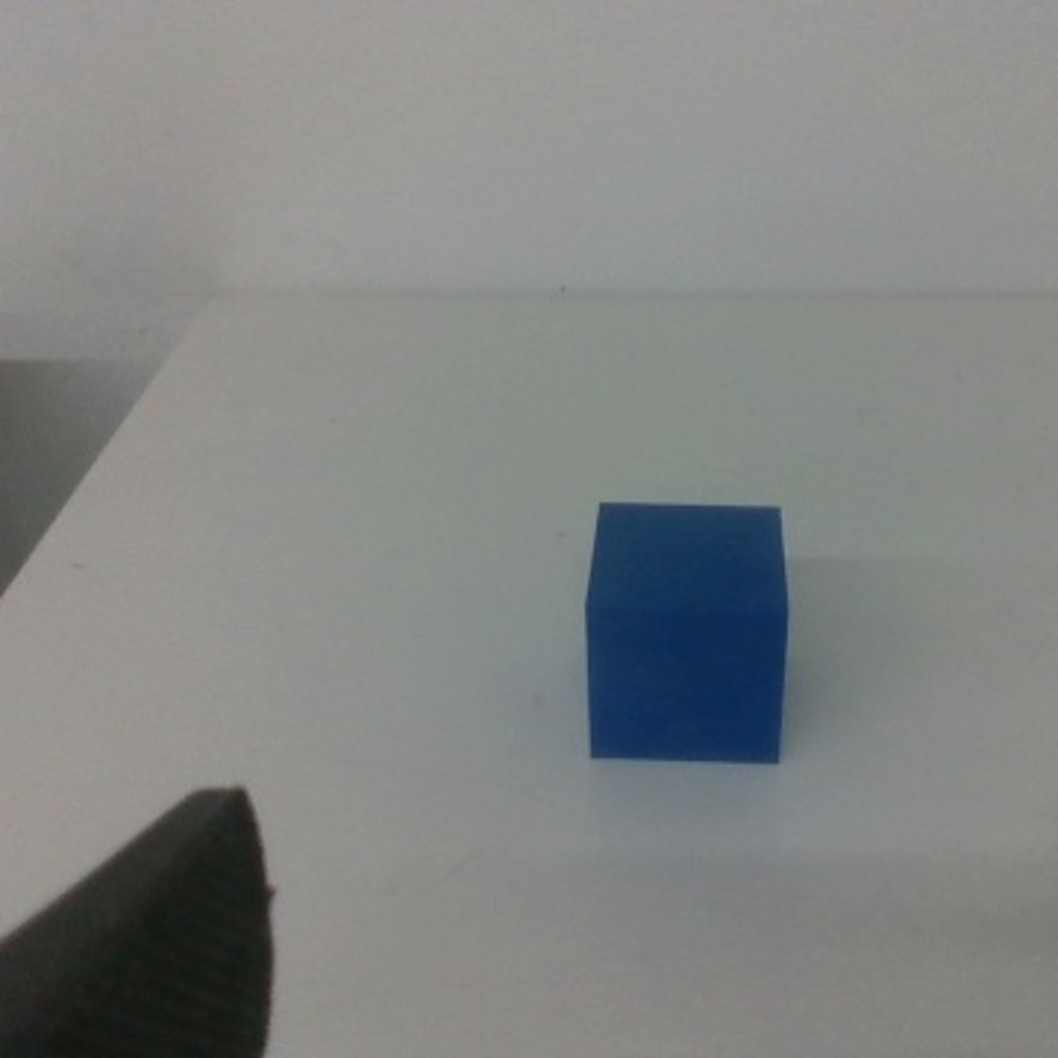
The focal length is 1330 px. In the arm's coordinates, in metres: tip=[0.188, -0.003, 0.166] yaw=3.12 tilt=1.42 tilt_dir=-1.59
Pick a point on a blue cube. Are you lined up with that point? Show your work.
Blue cube: pixel (692, 630)
Going straight down, the gripper lands: below the image
Gap right in the image ≈ 0.008 m
Gap up in the image ≈ 0.182 m
Image right, in the arm's axes = (cos(yaw), sin(yaw)) = (cos(3.12), sin(3.12)) = (-1.000, 0.022)
Image up, in the arm's axes = (-sin(yaw), cos(yaw)) = (-0.022, -1.000)
Move = gap right · image right + gap up · image up = 0.008 · (-1.000, 0.022) + 0.182 · (-0.022, -1.000) = (-0.012, -0.182) m
New position = tip + move = (0.188, -0.003) + (-0.012, -0.182) = (0.176, -0.185) m
Distance to move = √((-0.012)² + (-0.182)²) = 0.182 m
Lined up (within 0.02 m)? 0.182 ≥ 0.02, so no
